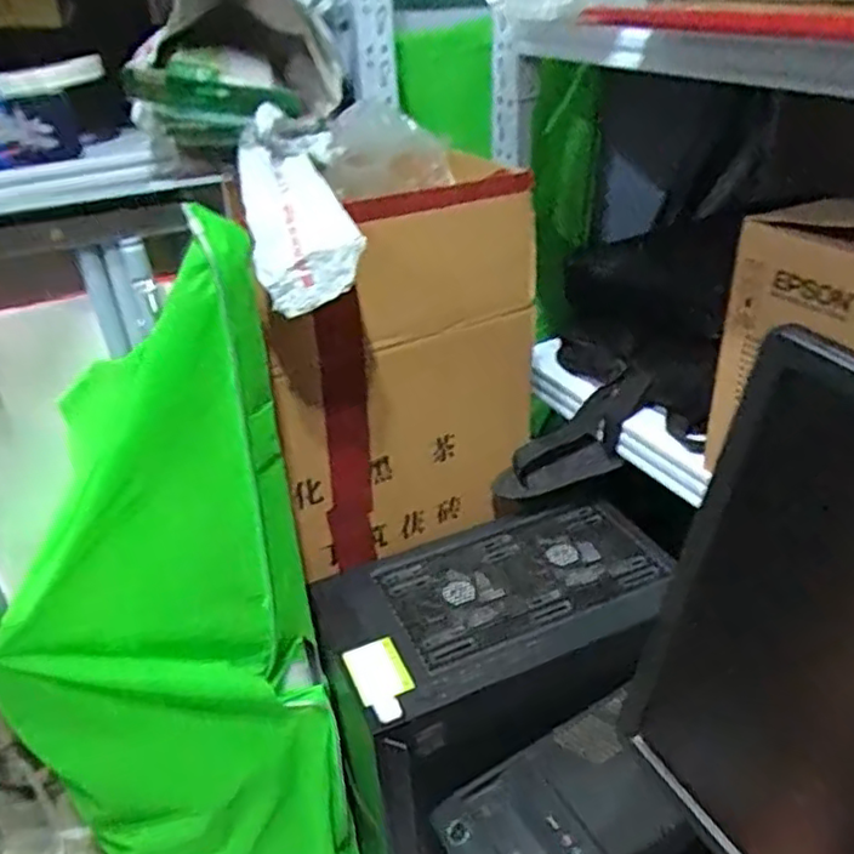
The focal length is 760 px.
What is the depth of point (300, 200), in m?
0.677
